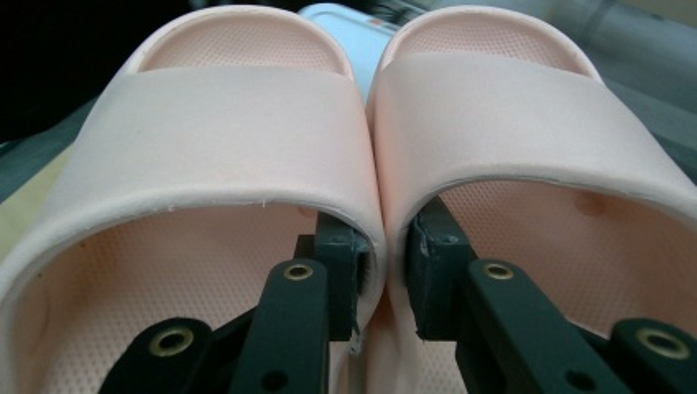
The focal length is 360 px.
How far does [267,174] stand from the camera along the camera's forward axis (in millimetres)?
82

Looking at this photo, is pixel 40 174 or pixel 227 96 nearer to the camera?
pixel 227 96

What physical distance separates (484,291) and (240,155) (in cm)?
6.1

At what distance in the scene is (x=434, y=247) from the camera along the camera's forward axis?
0.248 ft

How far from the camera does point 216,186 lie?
0.078 m

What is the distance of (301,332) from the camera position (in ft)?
0.184

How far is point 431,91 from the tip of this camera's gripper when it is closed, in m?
0.047

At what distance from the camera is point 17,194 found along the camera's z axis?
1.253 feet

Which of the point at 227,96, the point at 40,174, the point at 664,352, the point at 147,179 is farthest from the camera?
the point at 40,174

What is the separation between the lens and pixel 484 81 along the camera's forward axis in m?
0.116

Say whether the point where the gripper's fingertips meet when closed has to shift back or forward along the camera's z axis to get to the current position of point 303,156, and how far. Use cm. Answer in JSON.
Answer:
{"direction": "back", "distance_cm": 2.3}

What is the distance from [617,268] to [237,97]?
0.142 metres

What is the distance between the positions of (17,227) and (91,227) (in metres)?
0.410

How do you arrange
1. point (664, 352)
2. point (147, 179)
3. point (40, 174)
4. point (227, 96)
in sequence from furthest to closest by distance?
point (40, 174) > point (227, 96) > point (147, 179) > point (664, 352)

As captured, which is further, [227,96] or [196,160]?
[227,96]

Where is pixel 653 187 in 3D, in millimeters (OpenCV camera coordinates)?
(70, -2, 81)

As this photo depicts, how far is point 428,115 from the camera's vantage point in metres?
0.107

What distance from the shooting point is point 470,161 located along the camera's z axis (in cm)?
8.4

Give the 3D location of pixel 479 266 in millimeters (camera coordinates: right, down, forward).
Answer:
(27, 14, 72)

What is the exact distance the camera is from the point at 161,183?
7.6 cm

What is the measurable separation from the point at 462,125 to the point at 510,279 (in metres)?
0.044

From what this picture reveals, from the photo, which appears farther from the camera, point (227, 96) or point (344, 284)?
point (227, 96)

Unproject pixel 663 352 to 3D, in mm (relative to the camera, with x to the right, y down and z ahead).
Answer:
(50, 25, 56)

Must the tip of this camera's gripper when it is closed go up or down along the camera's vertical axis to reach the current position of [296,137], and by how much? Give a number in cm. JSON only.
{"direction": "up", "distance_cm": 2.2}

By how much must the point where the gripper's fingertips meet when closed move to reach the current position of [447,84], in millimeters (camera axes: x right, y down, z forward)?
(25, -44, 7)

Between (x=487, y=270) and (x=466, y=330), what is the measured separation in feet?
0.047

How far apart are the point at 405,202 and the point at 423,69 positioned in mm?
71
